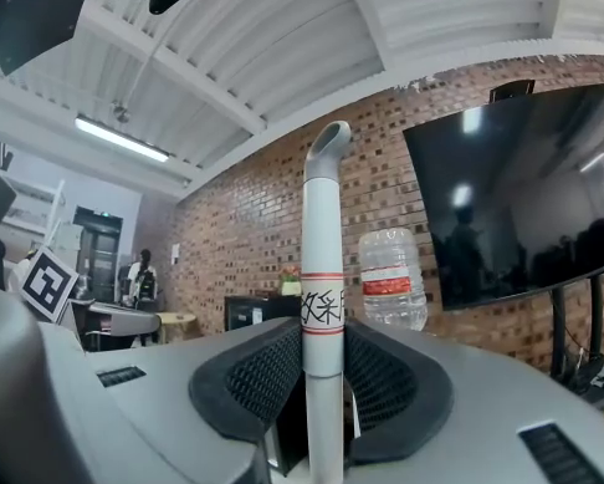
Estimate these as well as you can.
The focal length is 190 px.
> So how far is the spot at pixel x=410, y=123 from the spot at pixel x=285, y=138? In millimeters, please.
1171 mm or so.
> how far away is the spot at pixel x=285, y=138 from the camera in this shot
In millimeters, please.
Roughly 1690 mm from the viewpoint.
> What is the true 3D distance from the spot at pixel x=173, y=85 to the spot at pixel x=286, y=91? In millimeters, please.
Roughly 1253 mm in a straight line.
> What depth does the camera see the spot at pixel x=286, y=91 at? In millimeters, please.
The spot at pixel x=286, y=91 sits about 1619 mm away.
> Tell me the distance from the camera to the spot at pixel x=264, y=314. In millimeters, please.
The depth is 910 mm.
